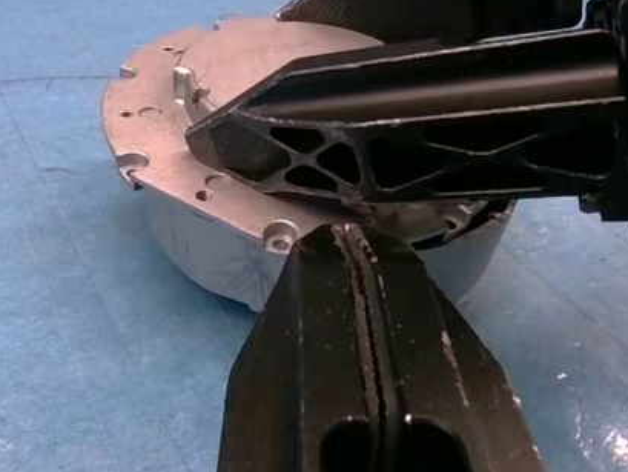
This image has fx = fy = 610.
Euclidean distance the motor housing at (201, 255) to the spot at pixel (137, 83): 5 centimeters.
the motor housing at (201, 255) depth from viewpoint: 13 centimeters.
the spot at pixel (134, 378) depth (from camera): 12 centimeters.
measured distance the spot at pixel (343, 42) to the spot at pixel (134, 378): 9 centimeters.
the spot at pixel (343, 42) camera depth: 14 centimeters.
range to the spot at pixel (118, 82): 14 centimeters.
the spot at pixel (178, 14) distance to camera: 27 centimeters.
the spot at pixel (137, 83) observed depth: 14 centimeters.
